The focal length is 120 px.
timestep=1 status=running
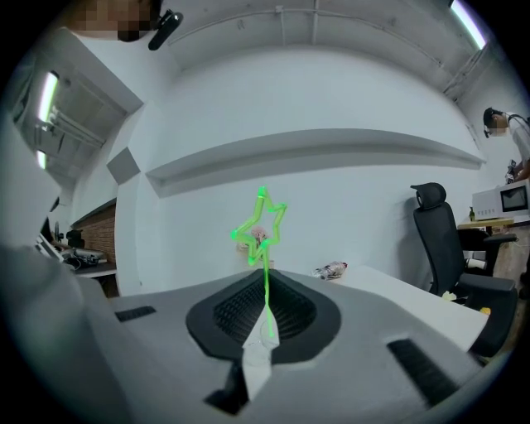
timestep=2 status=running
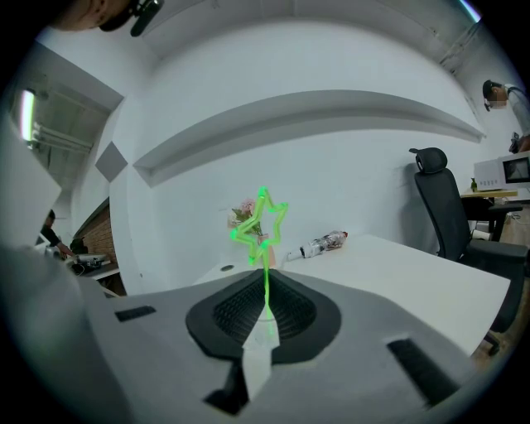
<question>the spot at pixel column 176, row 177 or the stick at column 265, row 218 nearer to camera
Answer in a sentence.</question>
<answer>Of the spot at pixel column 176, row 177 and the stick at column 265, row 218, the camera is closer to the stick at column 265, row 218.</answer>
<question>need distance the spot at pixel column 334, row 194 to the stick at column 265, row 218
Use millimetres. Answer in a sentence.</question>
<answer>As the crow flies, the spot at pixel column 334, row 194 to the stick at column 265, row 218 is 371 millimetres.</answer>
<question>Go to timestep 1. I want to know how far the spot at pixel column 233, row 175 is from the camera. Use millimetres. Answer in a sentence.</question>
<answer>The camera is separated from the spot at pixel column 233, row 175 by 745 millimetres.</answer>
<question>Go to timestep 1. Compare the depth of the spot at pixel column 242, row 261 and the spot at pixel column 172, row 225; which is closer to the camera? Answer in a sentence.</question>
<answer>Between the spot at pixel column 242, row 261 and the spot at pixel column 172, row 225, the one closer to the camera is the spot at pixel column 242, row 261.</answer>
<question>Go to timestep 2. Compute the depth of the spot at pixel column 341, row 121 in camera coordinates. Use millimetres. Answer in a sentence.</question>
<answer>Seen from the camera, the spot at pixel column 341, row 121 lies at a depth of 576 millimetres.</answer>
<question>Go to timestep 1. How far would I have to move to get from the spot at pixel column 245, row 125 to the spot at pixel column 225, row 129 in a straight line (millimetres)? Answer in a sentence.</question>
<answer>The distance separating the spot at pixel column 245, row 125 and the spot at pixel column 225, row 129 is roughly 117 millimetres.</answer>
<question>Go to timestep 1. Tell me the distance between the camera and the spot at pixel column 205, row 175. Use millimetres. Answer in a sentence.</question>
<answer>The photo places the spot at pixel column 205, row 175 at a depth of 776 millimetres.</answer>
